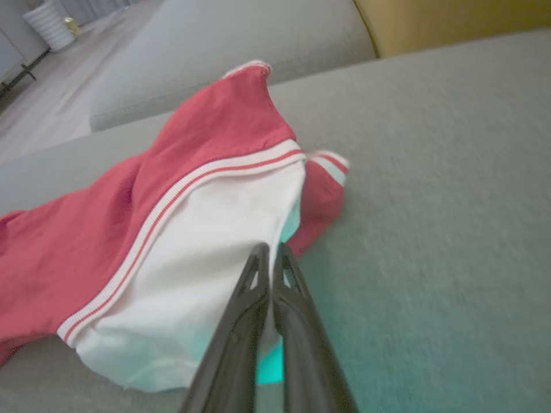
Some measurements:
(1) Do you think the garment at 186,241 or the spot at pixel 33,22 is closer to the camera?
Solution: Looks like the garment at 186,241.
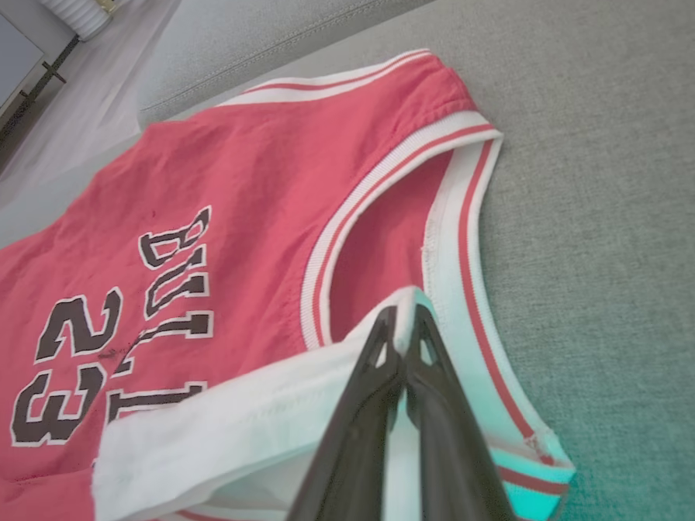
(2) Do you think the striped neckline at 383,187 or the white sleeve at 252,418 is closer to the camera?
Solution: Looks like the white sleeve.
